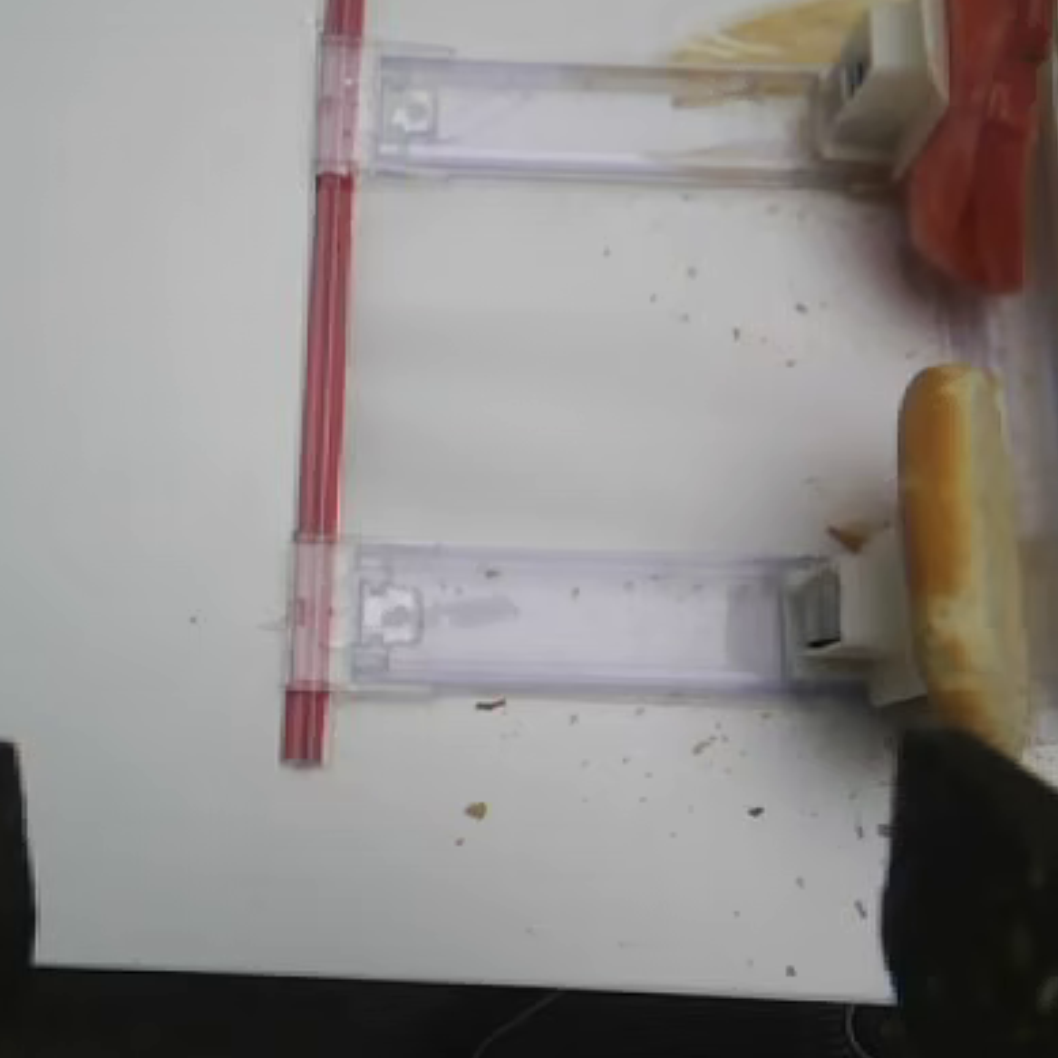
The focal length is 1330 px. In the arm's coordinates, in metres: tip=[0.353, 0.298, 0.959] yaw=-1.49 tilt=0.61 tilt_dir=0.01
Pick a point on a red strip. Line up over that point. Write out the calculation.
Red strip: at (300, 732)
Where the gripper would land: (412, 835)
Error right in the picture ≈ -0.027 m
Error up in the picture ≈ 0.024 m
Picture right, in the arm's axes = (cos(yaw), sin(yaw)) = (cos(-1.49), sin(-1.49)) = (0.081, -0.997)
Picture up, in the arm's axes = (-sin(yaw), cos(yaw)) = (0.997, 0.081)
Move = error right · picture right + error up · picture up = -0.027 · (0.081, -0.997) + 0.024 · (0.997, 0.081) = (0.022, 0.029) m
New position = tip + move = (0.353, 0.298) + (0.022, 0.029) = (0.375, 0.327) m
Distance to move = √(0.022² + 0.029²) = 0.036 m
Lined up to begin with (within 0.02 m)? 0.036 ≥ 0.02, so no
